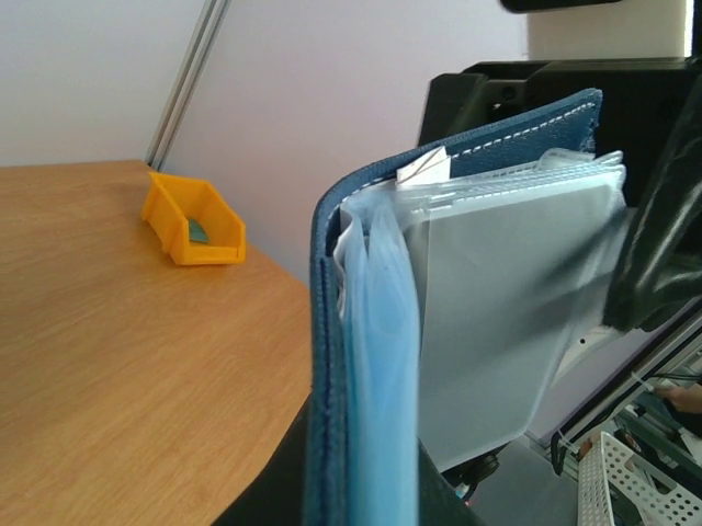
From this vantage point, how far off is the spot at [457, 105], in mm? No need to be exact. 151 millimeters
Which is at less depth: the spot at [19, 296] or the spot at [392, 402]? the spot at [392, 402]
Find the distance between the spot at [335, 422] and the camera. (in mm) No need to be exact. 59 millimeters
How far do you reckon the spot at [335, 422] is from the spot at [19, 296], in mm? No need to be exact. 573 millimeters
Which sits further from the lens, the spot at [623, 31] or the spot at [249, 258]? the spot at [249, 258]
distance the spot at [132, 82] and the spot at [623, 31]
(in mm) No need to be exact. 821 millimeters
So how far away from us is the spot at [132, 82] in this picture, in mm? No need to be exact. 766 millimeters
